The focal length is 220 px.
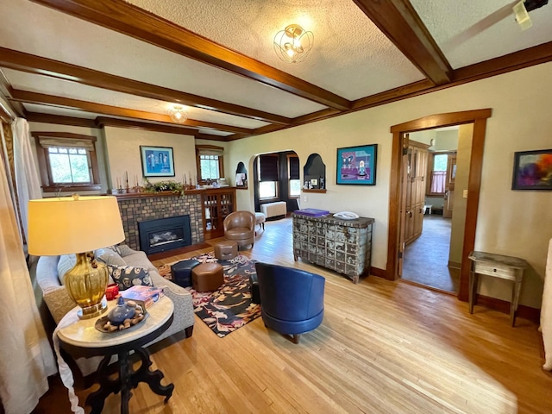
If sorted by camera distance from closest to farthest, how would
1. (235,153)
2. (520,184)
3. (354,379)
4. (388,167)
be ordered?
(354,379)
(520,184)
(388,167)
(235,153)

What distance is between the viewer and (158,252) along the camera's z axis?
487 cm

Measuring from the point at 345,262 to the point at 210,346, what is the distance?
2.17m

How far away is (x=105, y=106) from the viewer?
3578 mm

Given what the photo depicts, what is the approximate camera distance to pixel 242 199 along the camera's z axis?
6523 millimetres

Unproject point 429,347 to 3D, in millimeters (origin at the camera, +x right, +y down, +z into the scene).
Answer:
(1447, 1324, 2107)

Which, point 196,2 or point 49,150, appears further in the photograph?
point 49,150

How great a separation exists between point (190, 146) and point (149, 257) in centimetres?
273

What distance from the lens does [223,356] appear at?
2.06 m

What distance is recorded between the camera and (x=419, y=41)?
5.78 ft

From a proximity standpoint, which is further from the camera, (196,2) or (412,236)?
(412,236)

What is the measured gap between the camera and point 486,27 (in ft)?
5.81

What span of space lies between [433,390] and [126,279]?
2.70 meters

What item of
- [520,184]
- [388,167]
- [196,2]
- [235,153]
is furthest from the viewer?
[235,153]

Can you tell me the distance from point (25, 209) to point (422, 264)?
20.0ft

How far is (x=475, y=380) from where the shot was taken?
1.76 meters

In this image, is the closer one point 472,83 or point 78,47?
point 78,47

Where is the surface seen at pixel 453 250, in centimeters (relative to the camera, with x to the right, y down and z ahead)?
(306, 75, 385)

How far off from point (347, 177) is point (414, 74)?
1.65 meters

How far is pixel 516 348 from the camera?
2.05 m

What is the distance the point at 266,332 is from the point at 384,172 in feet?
9.01

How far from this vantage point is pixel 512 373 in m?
1.81

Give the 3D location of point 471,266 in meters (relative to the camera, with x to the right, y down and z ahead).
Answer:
(2.23, 0.69, 2.55)
